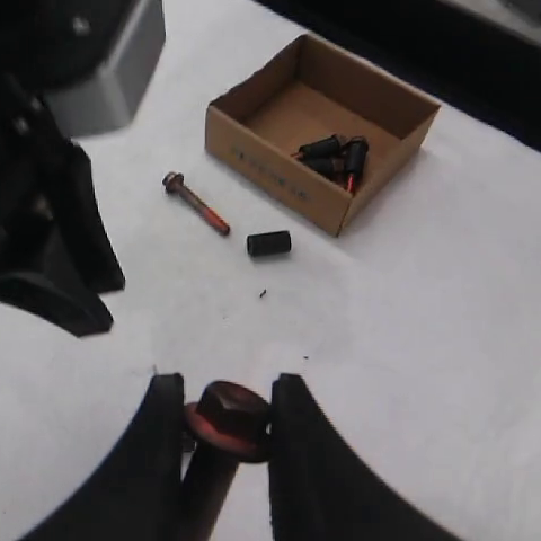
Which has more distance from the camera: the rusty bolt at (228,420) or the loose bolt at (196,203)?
the loose bolt
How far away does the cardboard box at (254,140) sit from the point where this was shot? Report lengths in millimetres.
463 mm
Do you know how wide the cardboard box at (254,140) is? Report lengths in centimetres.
16.2 cm
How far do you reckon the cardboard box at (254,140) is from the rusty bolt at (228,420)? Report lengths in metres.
0.383 m
